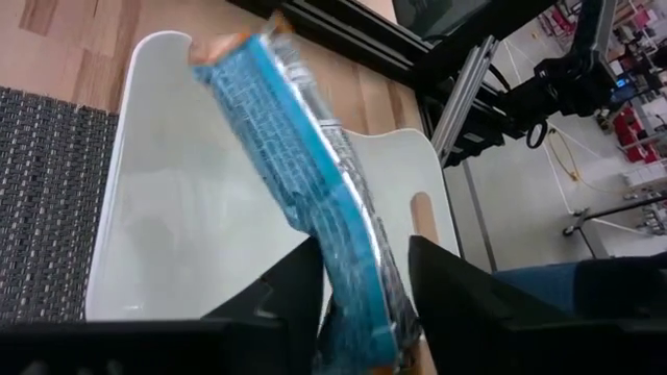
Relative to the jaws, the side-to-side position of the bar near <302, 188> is 1.9 centimetres to the left.
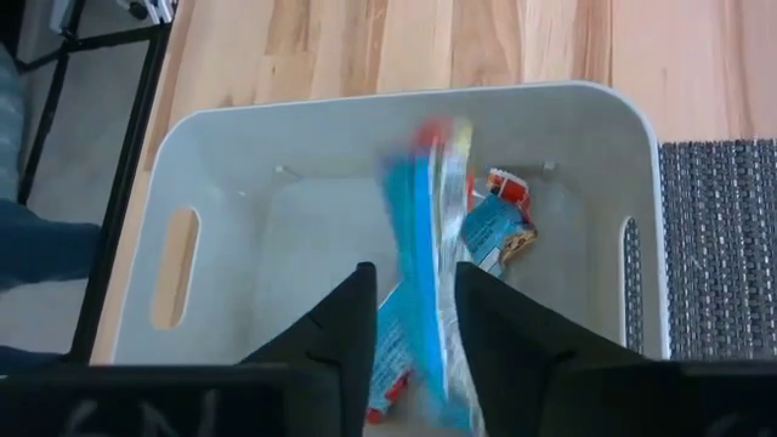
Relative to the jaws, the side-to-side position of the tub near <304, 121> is 4.7 centimetres to the left.
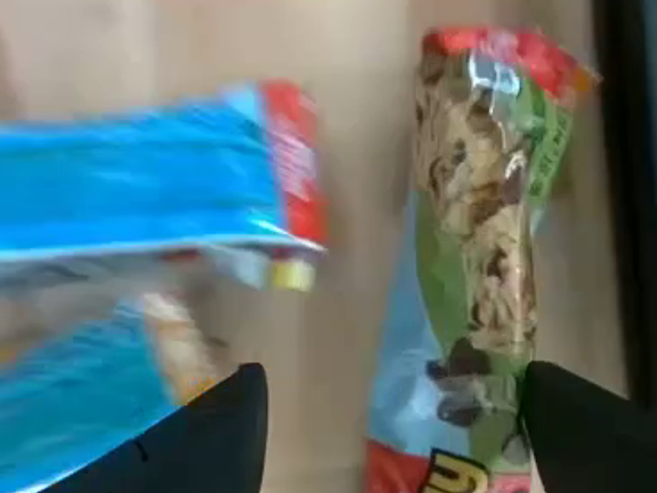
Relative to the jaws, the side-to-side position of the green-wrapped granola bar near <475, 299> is 1.2 centimetres to the right.
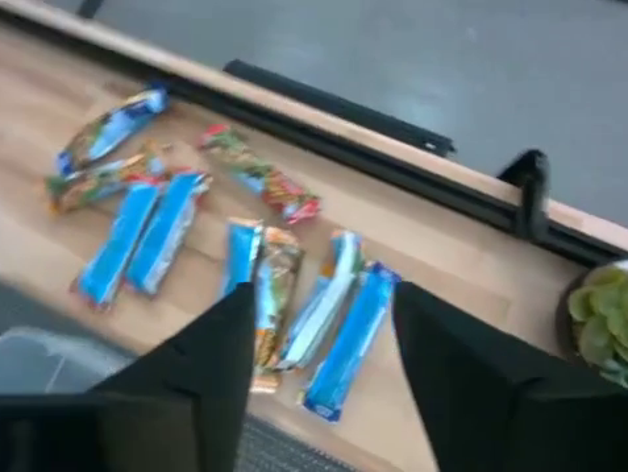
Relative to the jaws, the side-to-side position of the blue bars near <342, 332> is 2.9 centimetres to the right.
